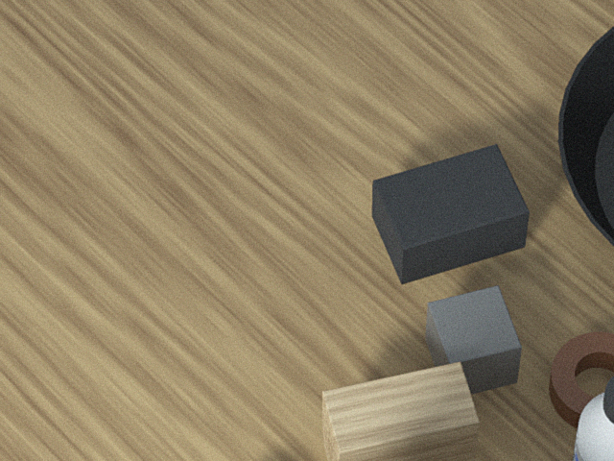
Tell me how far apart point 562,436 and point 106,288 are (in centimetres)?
29.9

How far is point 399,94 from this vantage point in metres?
1.595

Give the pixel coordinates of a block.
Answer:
[475, 338]

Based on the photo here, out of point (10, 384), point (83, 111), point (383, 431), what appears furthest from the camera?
point (83, 111)

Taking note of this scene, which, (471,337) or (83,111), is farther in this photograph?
(83,111)

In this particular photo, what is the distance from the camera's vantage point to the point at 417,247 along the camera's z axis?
1.483 meters

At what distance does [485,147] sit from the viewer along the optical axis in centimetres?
151.9

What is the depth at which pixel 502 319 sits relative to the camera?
1.449 metres

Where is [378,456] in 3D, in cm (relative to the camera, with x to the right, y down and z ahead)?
(4.1, 13.0, 139.7)

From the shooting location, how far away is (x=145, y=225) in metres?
1.541

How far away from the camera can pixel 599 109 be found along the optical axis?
1568 millimetres

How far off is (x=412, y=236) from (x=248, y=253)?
0.111 metres

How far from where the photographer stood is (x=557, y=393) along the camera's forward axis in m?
1.451

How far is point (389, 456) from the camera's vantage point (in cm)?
140.0

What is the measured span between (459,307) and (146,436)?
0.203 meters

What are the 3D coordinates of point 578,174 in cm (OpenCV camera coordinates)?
(17.1, -3.5, 152.4)

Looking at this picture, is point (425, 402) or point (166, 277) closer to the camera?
point (425, 402)

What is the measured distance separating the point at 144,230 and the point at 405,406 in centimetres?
23.7
